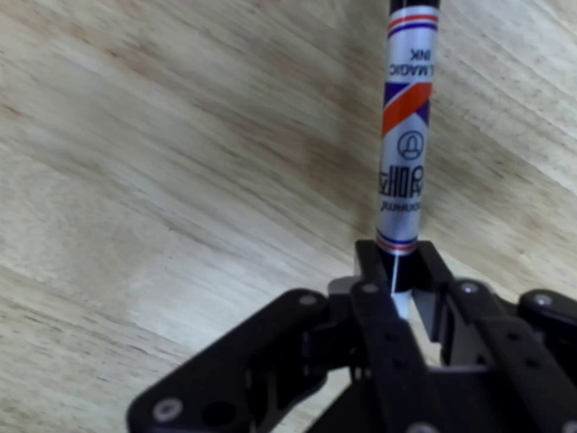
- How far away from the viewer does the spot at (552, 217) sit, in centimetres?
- 18.8 cm
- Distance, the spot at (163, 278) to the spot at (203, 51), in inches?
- 3.9 in
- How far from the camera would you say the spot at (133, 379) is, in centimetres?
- 21.9 cm
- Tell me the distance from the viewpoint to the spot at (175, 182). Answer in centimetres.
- 18.4 cm
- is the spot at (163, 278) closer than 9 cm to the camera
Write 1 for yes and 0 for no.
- 0
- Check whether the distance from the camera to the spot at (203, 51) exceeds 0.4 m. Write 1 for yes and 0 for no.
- 0
